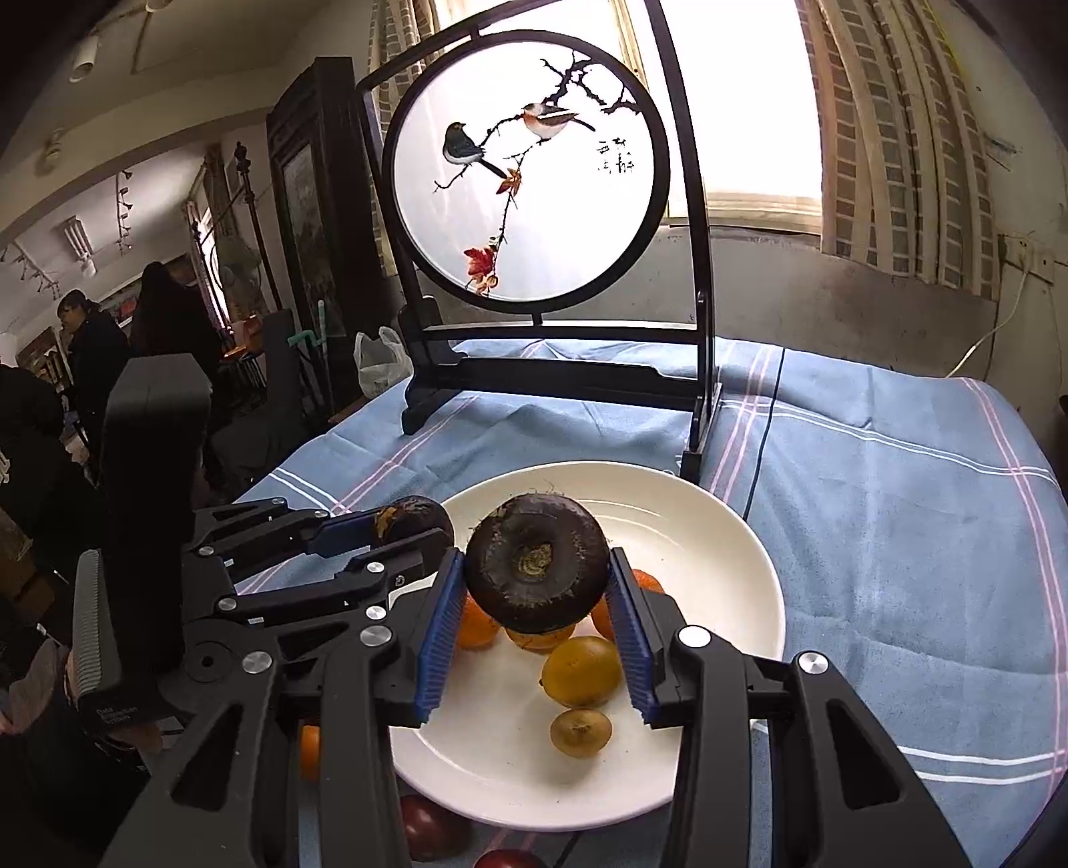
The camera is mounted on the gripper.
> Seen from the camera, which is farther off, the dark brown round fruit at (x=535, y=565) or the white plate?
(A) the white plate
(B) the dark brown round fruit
(A)
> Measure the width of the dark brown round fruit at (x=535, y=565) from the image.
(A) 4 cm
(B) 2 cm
(A)
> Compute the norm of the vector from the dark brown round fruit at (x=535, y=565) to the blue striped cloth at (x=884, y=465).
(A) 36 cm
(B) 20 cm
(A)
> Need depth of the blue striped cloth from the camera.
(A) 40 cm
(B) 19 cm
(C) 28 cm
(C)
